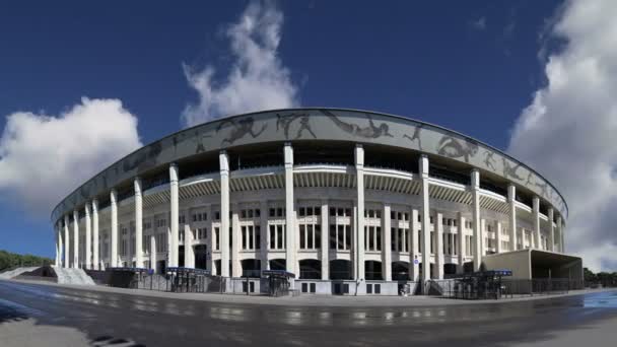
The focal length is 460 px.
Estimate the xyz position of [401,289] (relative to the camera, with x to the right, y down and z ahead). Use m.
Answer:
(11.22, 14.04, 55.59)

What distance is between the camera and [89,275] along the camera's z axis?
74.7 metres

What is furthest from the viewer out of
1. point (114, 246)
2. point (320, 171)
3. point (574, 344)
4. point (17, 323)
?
point (114, 246)

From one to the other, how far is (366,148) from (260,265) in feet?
66.5

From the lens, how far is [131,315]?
22781 mm

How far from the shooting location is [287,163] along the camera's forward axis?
2183 inches

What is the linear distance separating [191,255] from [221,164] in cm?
1412

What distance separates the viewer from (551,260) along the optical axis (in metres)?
70.4

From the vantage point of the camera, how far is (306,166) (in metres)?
56.1

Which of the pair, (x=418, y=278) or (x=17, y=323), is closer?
(x=17, y=323)

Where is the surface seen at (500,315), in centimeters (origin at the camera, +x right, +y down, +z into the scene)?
(1106, 814, 2647)

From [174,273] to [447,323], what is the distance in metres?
40.1

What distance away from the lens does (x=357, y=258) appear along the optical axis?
54.8m

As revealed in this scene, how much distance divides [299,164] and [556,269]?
167ft

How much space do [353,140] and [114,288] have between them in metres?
34.0

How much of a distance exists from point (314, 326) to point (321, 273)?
3694cm

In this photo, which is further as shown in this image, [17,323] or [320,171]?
[320,171]

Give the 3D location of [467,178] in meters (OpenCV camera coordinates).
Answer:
(24.08, 0.69, 69.75)

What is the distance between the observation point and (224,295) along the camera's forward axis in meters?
45.2

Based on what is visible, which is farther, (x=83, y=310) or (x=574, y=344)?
(x=83, y=310)

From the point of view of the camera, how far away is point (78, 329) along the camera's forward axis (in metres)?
17.5

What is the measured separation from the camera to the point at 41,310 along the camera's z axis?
80.1ft

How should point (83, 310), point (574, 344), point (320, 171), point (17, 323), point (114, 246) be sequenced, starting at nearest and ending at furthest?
1. point (574, 344)
2. point (17, 323)
3. point (83, 310)
4. point (320, 171)
5. point (114, 246)
